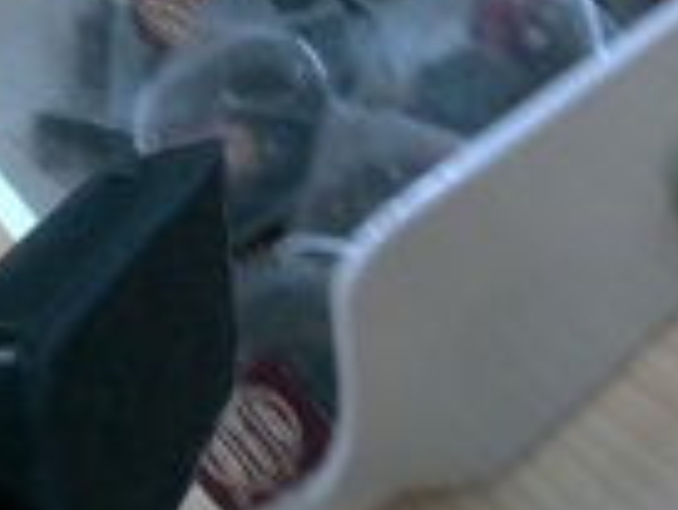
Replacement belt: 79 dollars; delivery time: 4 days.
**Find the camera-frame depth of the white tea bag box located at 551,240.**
Around 6.8 in.

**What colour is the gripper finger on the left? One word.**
Black

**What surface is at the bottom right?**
It is a light surface that looks like wood with a striped grain.

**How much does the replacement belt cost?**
79 dollars

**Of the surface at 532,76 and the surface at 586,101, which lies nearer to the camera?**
The closer one is the surface at 586,101.

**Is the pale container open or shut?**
It is open, with its contents showing.

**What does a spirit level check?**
Whether a surface is level or plumb

